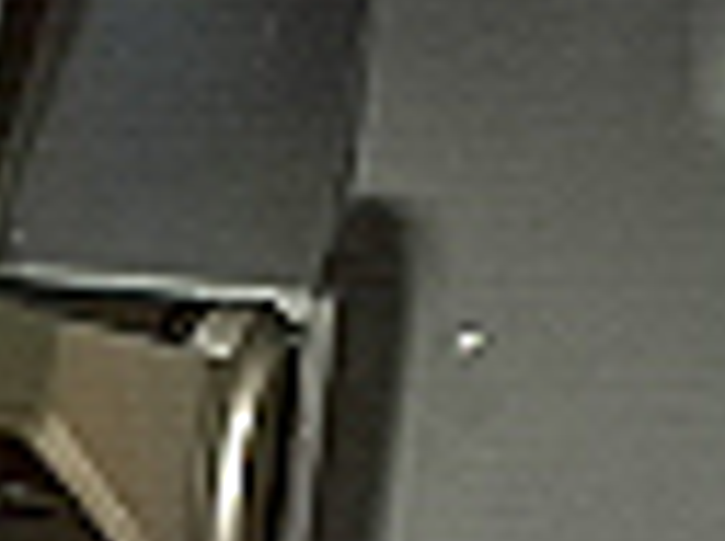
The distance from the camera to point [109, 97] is 51 centimetres.
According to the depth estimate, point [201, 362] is 36 centimetres from the camera.
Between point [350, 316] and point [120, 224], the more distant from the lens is point [120, 224].
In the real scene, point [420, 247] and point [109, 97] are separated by 19 centimetres, point to point.
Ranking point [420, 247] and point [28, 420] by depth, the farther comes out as point [420, 247].
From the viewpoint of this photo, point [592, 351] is 40 centimetres away.
